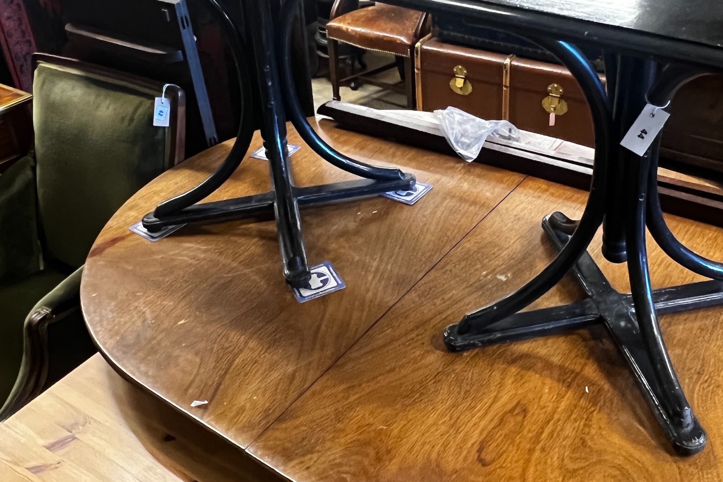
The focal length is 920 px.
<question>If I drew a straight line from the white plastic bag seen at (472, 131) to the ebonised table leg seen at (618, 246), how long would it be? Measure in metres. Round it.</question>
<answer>0.7 meters.</answer>
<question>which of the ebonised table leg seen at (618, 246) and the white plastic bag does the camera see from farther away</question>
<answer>The white plastic bag.</answer>
